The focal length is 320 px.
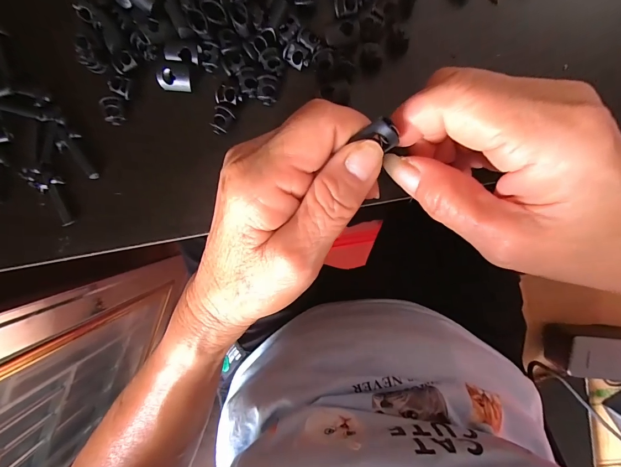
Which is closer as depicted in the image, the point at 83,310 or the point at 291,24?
the point at 291,24

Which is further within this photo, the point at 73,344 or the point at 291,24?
the point at 73,344

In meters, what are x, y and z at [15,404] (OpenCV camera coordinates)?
(-0.421, 0.243, 0.456)

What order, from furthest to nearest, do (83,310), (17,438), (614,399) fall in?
1. (83,310)
2. (17,438)
3. (614,399)

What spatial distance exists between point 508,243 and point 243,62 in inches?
6.58

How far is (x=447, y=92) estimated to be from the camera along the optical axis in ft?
0.382

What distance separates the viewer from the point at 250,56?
0.611 feet

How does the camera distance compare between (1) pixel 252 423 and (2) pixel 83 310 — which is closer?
(1) pixel 252 423

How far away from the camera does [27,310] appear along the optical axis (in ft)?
1.336

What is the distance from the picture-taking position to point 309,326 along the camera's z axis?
1.080ft

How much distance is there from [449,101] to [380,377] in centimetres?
21.4

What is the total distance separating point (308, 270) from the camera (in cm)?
13.3

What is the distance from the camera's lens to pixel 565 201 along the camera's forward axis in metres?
0.111

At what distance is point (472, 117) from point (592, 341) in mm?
433

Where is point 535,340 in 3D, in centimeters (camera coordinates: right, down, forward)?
(31.6, 15.0, 45.0)

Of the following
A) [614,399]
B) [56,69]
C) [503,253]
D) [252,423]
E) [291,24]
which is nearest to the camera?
[503,253]

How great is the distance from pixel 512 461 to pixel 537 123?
0.645 ft

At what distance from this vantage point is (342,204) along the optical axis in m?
0.130

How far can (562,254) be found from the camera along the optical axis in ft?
0.398

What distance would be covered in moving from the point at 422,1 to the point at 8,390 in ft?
2.065

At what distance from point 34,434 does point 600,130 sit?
2.623ft

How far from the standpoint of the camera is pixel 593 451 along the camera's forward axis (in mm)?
456

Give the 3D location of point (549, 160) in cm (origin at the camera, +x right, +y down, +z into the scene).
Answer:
(7.9, -2.4, 10.6)
